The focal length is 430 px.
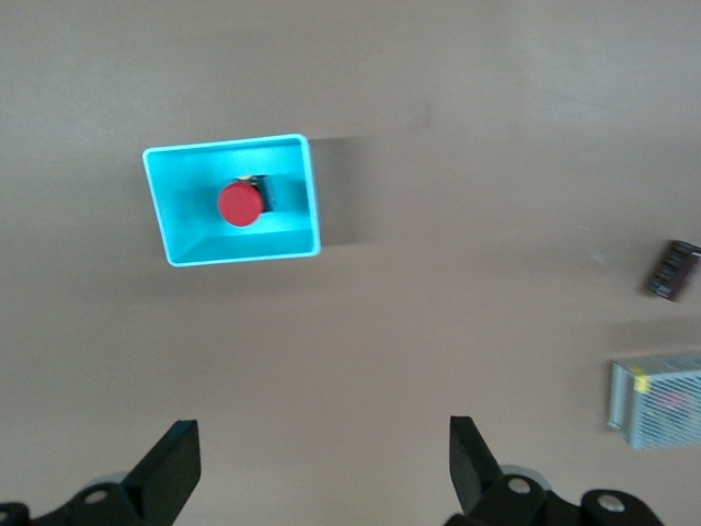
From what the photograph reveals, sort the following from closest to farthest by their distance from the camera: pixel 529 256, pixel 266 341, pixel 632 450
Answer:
pixel 529 256, pixel 266 341, pixel 632 450

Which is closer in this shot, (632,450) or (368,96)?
(368,96)

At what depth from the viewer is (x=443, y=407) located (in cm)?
52.7

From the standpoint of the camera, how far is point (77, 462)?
56.6 cm

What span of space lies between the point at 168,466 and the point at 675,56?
51.7 centimetres

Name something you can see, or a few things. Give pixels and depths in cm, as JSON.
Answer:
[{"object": "cyan box", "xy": [173, 232], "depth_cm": 40.3}, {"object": "red button", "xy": [240, 203], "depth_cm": 37.3}]

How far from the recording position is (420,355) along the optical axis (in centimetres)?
50.4

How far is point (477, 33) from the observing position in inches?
15.48

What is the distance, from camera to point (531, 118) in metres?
0.42

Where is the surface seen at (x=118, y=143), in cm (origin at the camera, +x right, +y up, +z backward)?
(-24.1, 12.8, -43.2)

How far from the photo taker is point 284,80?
0.41 meters

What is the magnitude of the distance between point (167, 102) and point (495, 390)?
0.49 m

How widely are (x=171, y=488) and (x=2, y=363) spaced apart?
0.55m

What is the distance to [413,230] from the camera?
0.46 m

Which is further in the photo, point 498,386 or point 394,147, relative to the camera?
point 498,386

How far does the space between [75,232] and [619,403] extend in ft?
2.17

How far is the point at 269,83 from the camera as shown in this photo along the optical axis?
41.1 centimetres

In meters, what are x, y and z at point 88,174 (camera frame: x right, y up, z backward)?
(-0.279, 0.098, -0.442)
